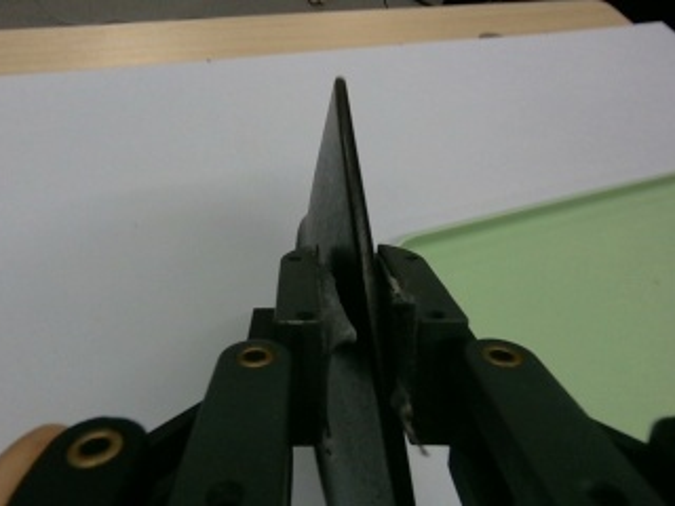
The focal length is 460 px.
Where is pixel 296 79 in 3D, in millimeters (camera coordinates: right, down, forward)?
(-38, -158, 415)

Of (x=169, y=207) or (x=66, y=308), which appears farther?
(x=169, y=207)

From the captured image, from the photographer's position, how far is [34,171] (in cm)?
31.1

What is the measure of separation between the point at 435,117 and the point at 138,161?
10.26 inches

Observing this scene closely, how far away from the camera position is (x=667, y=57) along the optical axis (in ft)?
1.85

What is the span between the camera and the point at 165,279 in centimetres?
28.8

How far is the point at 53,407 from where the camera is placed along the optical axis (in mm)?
236

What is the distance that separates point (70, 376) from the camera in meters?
0.25

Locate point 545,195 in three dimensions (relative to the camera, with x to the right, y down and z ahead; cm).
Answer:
(17.5, -4.9, 39.6)

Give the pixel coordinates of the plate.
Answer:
(342, 199)

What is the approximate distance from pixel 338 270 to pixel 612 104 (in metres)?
0.49

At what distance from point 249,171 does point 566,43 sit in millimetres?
424

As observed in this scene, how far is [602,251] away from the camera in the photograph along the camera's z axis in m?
0.37

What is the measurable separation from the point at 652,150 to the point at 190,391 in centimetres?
47.3

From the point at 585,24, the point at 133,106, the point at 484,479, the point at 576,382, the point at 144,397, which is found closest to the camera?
the point at 484,479

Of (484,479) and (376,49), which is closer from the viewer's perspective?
(484,479)

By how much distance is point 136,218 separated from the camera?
0.31 meters

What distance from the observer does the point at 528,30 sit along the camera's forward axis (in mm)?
584
